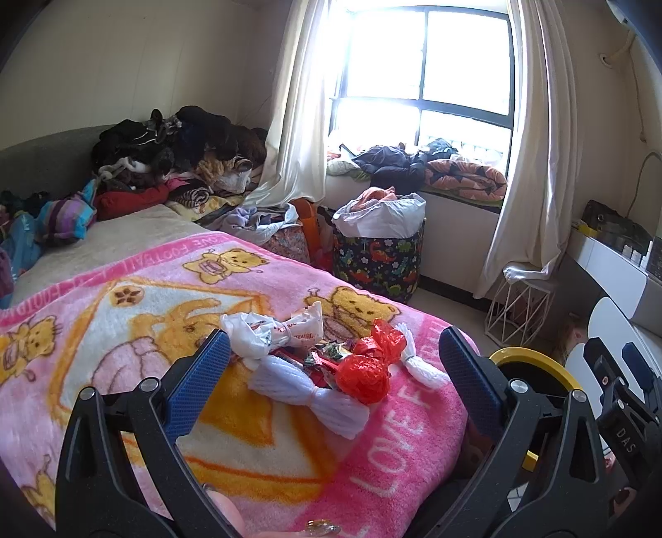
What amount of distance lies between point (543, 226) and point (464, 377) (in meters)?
1.37

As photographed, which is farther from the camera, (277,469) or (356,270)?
(356,270)

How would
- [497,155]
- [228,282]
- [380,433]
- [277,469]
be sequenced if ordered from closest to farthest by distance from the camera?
[277,469], [380,433], [228,282], [497,155]

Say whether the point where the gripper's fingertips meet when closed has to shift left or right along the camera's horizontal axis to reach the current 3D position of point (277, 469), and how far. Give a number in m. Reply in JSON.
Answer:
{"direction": "left", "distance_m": 0.056}

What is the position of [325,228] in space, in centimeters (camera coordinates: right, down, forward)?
(-4.3, -25.7, 184.9)

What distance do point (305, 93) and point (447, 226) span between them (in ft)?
4.41

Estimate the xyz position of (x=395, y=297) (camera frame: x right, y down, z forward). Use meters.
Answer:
(0.360, 0.191, 1.384)

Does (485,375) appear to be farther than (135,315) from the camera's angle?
No

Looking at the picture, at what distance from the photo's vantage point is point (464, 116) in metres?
1.72

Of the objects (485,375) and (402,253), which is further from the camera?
(402,253)

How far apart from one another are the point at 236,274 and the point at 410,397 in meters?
0.47

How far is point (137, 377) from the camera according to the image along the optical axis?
25.4cm

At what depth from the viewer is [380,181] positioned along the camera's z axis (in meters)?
1.57

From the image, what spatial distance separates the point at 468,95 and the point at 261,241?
210.7cm

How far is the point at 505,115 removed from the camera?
1.50m

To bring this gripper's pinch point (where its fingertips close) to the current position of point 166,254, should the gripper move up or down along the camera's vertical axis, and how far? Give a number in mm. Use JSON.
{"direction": "up", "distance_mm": 60}

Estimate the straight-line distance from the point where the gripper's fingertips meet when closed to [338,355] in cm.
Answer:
21.9

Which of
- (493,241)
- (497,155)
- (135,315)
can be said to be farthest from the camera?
(497,155)

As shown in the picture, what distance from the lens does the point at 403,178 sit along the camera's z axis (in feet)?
4.81

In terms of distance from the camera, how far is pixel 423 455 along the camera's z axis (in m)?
0.23

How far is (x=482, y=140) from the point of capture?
171.8 centimetres

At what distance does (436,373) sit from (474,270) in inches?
52.76

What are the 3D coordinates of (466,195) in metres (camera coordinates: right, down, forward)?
(0.819, -0.412, 1.351)

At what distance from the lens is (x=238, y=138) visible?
1.63 m

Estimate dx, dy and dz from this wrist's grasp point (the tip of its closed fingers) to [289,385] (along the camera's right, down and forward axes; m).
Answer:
(-0.048, 0.109, 0.142)

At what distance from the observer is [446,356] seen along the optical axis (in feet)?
0.33

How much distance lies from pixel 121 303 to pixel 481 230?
167.3 cm
